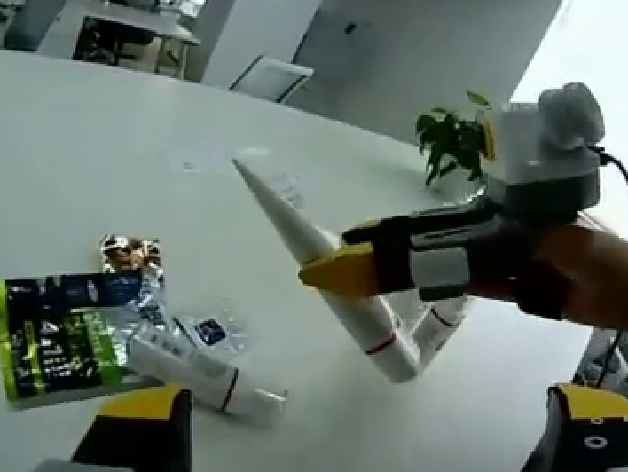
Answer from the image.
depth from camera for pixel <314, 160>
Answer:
about 34.5 inches
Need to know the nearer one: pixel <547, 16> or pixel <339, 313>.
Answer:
pixel <339, 313>
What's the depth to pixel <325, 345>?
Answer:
about 14.5 inches
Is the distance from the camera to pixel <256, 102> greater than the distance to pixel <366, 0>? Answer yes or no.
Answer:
no
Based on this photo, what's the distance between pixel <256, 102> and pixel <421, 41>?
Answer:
about 90.2 inches
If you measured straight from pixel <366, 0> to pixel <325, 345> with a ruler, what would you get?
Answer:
about 145.4 inches
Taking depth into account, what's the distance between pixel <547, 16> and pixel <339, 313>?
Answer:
about 116.5 inches
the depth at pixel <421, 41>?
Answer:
about 109.3 inches
